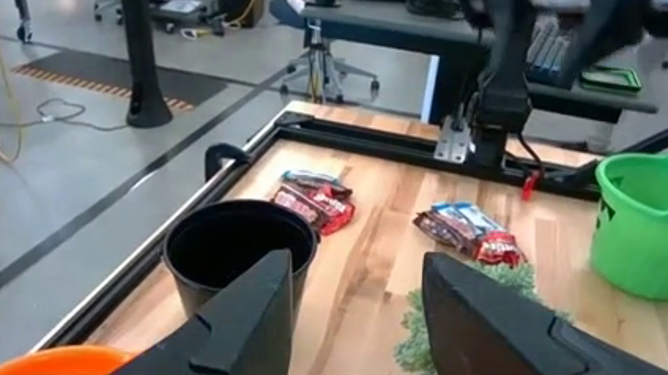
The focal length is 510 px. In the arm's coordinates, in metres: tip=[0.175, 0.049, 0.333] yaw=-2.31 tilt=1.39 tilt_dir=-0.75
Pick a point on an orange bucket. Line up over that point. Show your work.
Orange bucket: pixel (79, 361)
Where the gripper would land: below the picture
Error right in the picture ~ -0.157 m
Error up in the picture ~ 0.153 m
Picture right, in the arm's axes = (cos(yaw), sin(yaw)) = (cos(-2.31), sin(-2.31)) = (-0.674, -0.739)
Picture up, in the arm's axes = (-sin(yaw), cos(yaw)) = (0.739, -0.674)
Move = error right * picture right + error up * picture up = -0.157 * (-0.674, -0.739) + 0.153 * (0.739, -0.674) = (0.219, 0.013) m
New position = tip + move = (0.175, 0.049) + (0.219, 0.013) = (0.394, 0.062) m
Distance to move = sqrt(0.219**2 + 0.013**2) = 0.219 m
Already lined up (within 0.02 m)? 0.219 >= 0.02, so no
